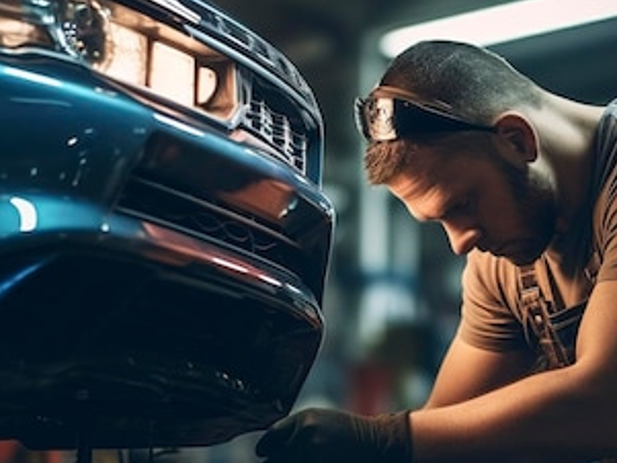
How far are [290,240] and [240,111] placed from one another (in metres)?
0.24

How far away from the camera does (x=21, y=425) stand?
205 cm

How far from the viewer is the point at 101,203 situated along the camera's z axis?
1.58m

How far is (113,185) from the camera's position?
1.60m

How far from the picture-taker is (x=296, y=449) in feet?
6.00

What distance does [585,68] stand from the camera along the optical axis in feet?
28.5

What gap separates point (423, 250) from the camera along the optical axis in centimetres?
1380

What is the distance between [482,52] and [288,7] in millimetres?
6106

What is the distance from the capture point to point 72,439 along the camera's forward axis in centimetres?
221

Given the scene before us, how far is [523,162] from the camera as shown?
7.00 ft

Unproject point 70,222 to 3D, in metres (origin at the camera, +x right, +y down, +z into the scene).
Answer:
(-0.29, -0.01, 1.54)

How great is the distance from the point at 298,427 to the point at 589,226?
2.18 feet

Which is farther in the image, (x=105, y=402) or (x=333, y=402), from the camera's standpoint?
(x=333, y=402)

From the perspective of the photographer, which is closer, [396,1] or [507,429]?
[507,429]

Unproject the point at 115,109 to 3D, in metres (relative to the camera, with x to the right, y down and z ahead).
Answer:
(-0.24, -0.15, 1.62)

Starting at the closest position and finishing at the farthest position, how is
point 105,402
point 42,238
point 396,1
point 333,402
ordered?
point 42,238 < point 105,402 < point 396,1 < point 333,402

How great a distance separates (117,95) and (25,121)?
15 centimetres

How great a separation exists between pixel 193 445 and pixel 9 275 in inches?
35.7

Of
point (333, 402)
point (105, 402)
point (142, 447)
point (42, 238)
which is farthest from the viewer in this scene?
point (333, 402)

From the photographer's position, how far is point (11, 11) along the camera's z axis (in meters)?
1.63

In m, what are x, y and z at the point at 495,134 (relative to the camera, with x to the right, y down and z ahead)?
(0.32, -0.16, 2.12)

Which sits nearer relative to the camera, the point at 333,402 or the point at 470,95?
the point at 470,95

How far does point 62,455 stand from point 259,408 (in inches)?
75.1
